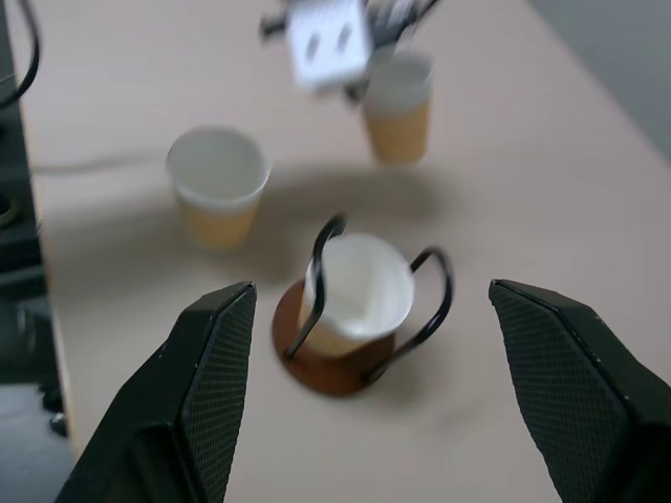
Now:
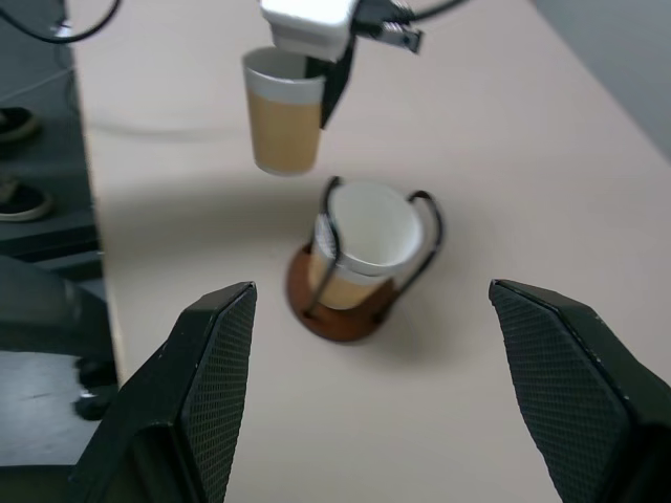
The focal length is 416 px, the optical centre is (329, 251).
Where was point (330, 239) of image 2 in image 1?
[315, 286]
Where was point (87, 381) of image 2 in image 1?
[54, 408]
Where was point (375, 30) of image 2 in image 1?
moved
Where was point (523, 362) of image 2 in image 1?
on the gripper
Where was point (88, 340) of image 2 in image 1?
[50, 369]
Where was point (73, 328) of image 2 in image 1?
[32, 359]
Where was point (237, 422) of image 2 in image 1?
on the gripper
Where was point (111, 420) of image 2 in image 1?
on the gripper
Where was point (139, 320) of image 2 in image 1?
[96, 367]
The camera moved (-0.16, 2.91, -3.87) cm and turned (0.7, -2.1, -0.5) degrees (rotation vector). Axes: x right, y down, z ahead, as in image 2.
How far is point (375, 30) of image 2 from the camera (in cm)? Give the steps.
Match in image 1: it moved, so can't triangulate
Depth ≈ 21.4 cm
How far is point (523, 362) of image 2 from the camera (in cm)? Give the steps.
Match in image 1: it moves with the camera, so can't triangulate
Depth ≈ 8.8 cm
